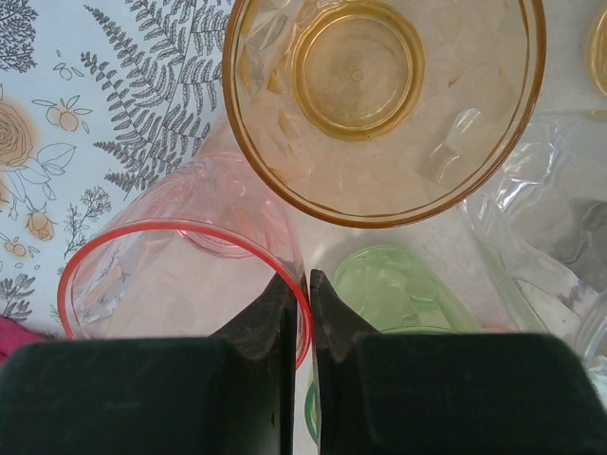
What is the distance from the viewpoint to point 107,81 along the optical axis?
191mm

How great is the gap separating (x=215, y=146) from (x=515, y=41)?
14.3cm

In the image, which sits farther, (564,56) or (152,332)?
(152,332)

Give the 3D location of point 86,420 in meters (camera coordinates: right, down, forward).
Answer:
(-0.017, 0.016, 0.030)

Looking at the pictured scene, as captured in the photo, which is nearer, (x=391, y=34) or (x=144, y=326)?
(x=391, y=34)

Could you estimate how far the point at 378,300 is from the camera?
0.240 metres

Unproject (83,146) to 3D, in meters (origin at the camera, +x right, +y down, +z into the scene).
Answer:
(-0.121, -0.046, 0.206)

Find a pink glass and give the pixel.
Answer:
(142, 285)

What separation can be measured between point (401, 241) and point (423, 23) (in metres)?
0.111

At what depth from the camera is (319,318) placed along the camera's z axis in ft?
0.297

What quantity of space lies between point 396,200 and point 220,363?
9.3cm

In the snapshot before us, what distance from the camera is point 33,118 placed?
20.1 centimetres

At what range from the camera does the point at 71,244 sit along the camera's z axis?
23.2 cm

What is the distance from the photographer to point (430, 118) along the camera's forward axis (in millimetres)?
185

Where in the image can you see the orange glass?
[379, 104]

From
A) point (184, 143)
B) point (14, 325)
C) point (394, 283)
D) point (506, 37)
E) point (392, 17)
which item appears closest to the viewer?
point (506, 37)

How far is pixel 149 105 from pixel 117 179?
0.159 ft

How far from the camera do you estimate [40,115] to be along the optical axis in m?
0.200

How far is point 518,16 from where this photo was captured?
95 mm
